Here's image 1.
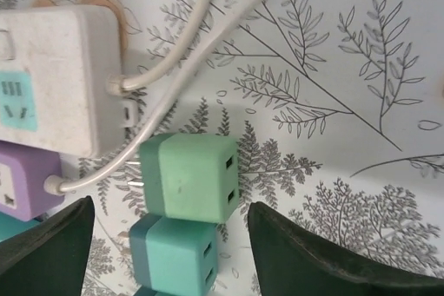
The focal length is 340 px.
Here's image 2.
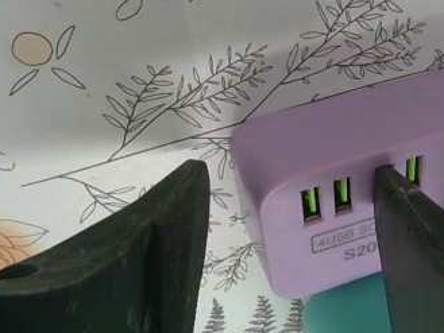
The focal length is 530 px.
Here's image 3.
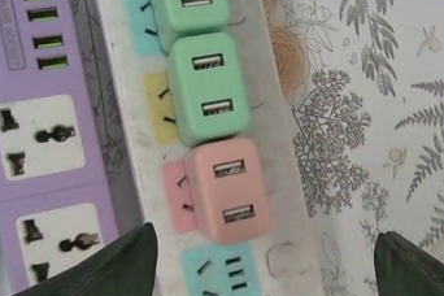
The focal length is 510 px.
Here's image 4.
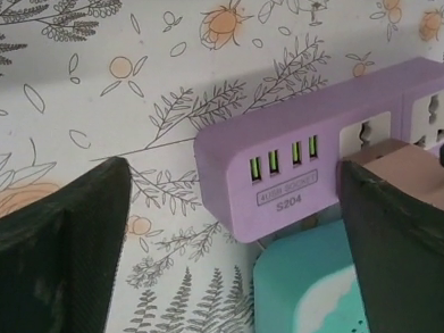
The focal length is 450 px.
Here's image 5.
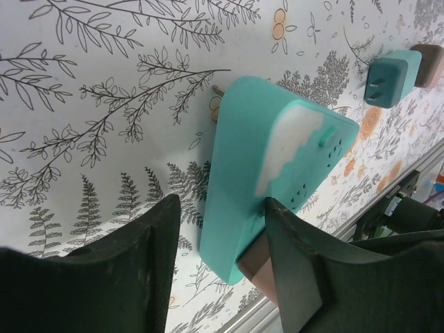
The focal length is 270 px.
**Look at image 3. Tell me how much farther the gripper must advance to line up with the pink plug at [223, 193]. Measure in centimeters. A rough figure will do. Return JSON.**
{"answer_cm": 4}

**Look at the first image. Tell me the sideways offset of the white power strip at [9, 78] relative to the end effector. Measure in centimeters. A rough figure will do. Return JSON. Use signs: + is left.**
{"left_cm": 10}

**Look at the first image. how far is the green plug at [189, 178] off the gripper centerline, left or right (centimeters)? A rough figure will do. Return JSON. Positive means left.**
{"left_cm": -1}

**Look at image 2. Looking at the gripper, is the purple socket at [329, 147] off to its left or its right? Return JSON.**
{"answer": "right"}

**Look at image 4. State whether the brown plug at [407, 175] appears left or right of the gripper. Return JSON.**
{"answer": "right"}

